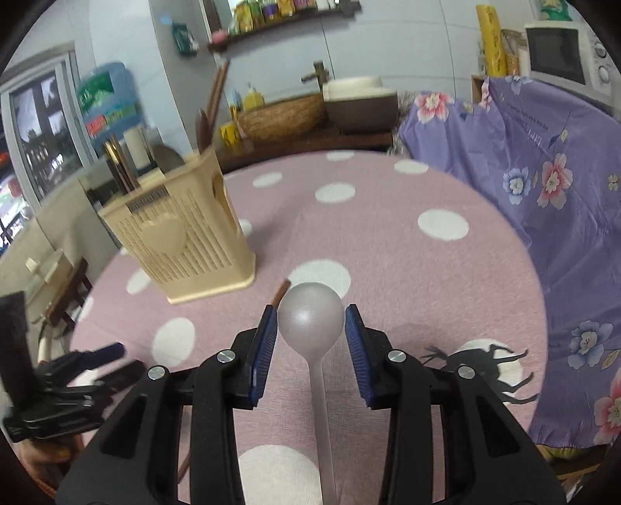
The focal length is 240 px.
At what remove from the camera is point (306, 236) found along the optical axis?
1.076 ft

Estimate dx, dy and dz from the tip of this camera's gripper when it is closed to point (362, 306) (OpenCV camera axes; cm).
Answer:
(4.8, 1.7, 9.3)

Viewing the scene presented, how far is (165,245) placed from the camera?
22.2cm

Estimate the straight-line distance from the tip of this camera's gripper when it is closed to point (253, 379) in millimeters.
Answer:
62

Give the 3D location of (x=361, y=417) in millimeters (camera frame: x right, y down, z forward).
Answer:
(38, 123, 143)

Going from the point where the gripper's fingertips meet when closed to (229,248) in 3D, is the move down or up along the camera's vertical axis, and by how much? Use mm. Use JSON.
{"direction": "up", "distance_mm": 39}

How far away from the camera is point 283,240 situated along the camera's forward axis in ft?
1.092

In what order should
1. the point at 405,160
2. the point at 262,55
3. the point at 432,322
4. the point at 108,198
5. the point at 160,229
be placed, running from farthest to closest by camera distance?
the point at 262,55 > the point at 108,198 > the point at 405,160 > the point at 160,229 > the point at 432,322

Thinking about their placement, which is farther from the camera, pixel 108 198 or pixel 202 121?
pixel 108 198

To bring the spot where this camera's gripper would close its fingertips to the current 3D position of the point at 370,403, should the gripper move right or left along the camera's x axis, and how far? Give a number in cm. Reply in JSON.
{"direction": "right", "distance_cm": 1.9}

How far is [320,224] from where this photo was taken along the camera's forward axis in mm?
343

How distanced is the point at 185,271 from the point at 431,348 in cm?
26.8

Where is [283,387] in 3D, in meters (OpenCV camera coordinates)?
(-0.023, 0.114, 0.175)

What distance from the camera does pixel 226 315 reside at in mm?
248

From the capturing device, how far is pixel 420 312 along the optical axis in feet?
0.655

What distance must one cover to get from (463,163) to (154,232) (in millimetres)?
756

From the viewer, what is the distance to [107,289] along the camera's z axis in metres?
0.350

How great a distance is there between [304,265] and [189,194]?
0.500ft

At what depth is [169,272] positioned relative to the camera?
0.819 ft

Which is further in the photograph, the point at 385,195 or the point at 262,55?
the point at 262,55

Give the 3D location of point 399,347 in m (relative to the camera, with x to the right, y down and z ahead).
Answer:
(0.075, 0.082, 0.180)

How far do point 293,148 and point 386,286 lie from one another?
0.655 meters

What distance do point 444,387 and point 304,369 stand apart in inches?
5.66

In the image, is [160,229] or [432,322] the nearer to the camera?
[432,322]

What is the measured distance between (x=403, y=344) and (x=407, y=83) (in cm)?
117.2

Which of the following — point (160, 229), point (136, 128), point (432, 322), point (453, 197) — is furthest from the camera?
point (136, 128)

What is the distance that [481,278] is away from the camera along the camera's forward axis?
205mm
